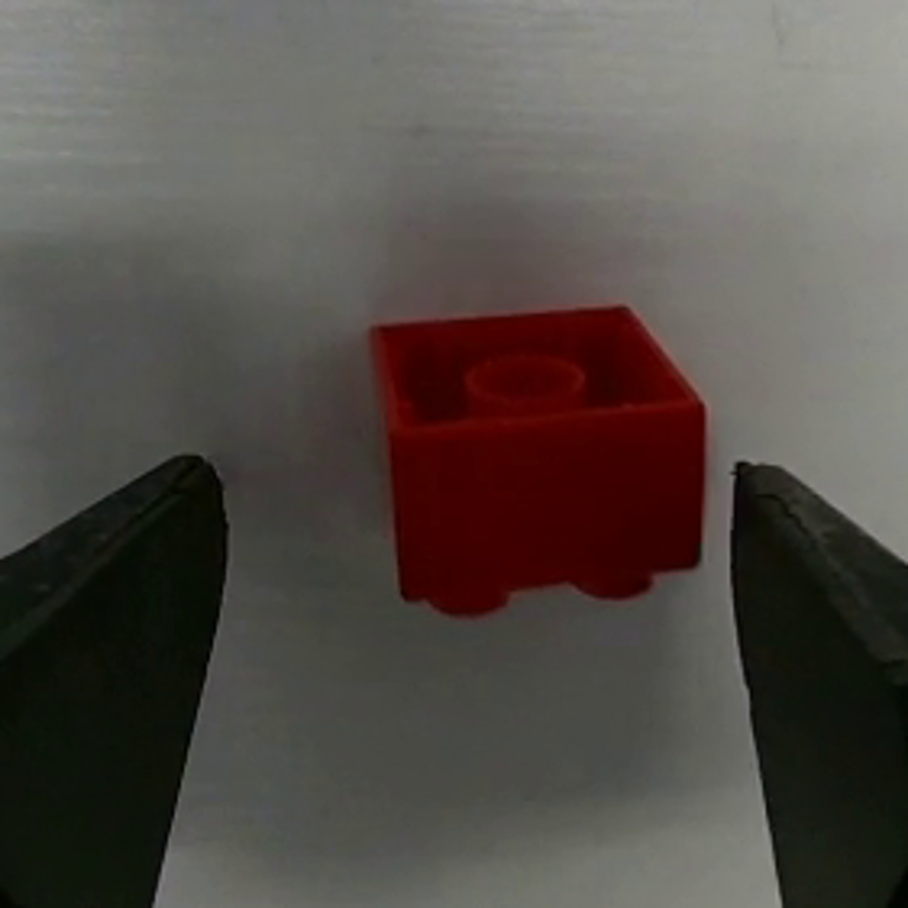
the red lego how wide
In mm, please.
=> 31 millimetres
